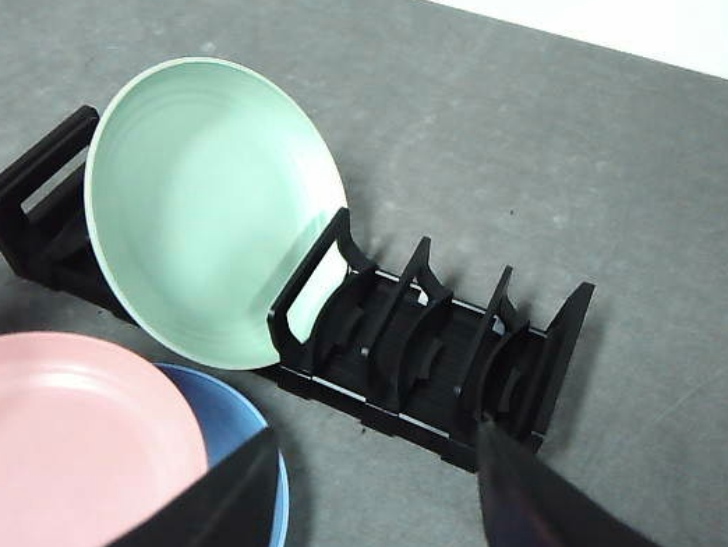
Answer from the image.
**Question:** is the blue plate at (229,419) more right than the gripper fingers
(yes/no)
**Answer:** No

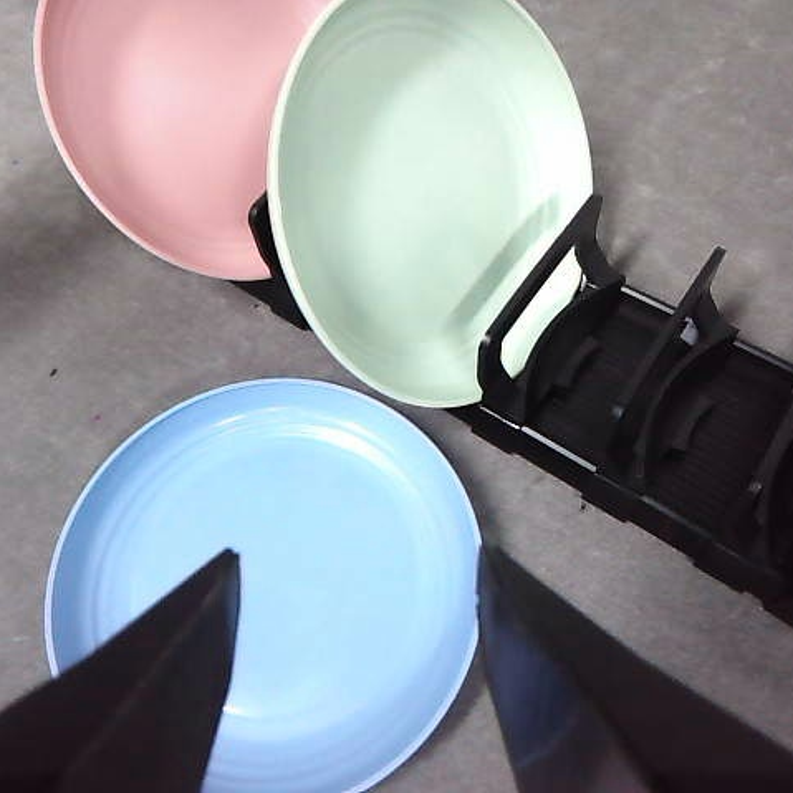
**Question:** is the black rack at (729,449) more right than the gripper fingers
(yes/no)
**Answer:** Yes

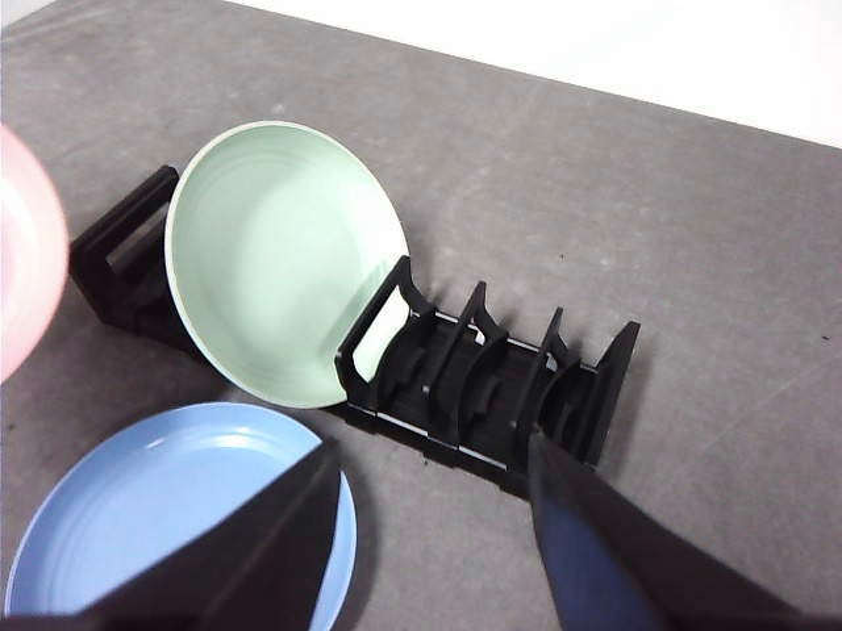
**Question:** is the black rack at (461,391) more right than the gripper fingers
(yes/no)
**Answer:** Yes

